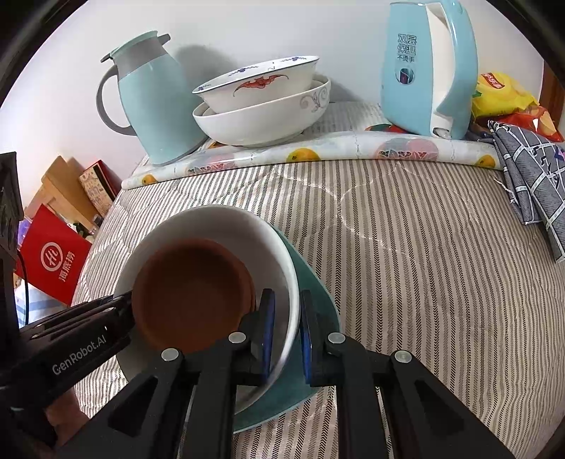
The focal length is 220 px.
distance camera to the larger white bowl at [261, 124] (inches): 8.4
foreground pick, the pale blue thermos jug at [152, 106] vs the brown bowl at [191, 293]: brown bowl
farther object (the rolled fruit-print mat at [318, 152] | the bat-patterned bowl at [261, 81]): rolled fruit-print mat
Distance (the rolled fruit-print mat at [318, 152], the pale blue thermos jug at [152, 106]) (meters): 0.265
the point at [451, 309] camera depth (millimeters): 129
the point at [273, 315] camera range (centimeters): 9.5
